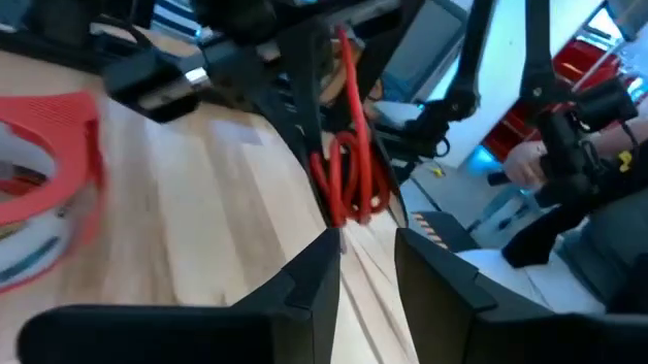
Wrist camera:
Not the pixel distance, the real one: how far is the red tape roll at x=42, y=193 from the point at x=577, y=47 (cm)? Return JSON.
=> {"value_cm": 404.7}
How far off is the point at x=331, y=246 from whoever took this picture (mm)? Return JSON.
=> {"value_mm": 86}
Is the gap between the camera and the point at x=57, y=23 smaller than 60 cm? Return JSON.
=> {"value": true}
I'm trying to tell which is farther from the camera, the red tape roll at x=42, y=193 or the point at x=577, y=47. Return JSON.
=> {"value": "point at x=577, y=47"}
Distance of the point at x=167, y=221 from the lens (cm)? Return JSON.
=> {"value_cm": 25.9}
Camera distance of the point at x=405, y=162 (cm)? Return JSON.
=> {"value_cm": 67.1}
